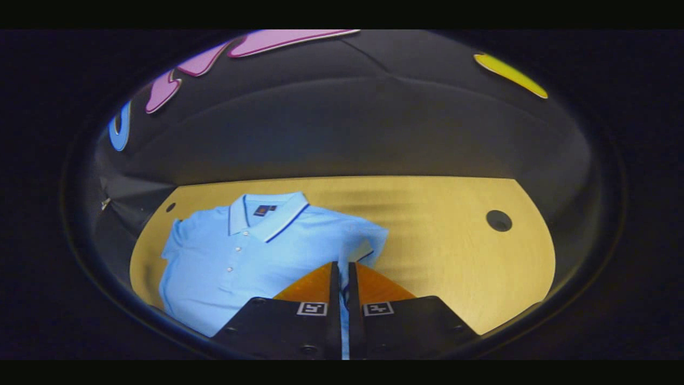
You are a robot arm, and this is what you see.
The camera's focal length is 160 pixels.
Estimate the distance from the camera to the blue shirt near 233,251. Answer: approx. 21.2 centimeters
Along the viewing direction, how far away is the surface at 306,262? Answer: approx. 19.7 centimeters
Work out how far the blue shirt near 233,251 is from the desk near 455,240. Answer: approx. 35.6 centimeters
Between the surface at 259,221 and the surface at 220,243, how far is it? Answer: approx. 10.2 centimeters
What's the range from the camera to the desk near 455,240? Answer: approx. 18.3 centimeters
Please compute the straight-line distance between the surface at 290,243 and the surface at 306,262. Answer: approx. 4.2 centimeters
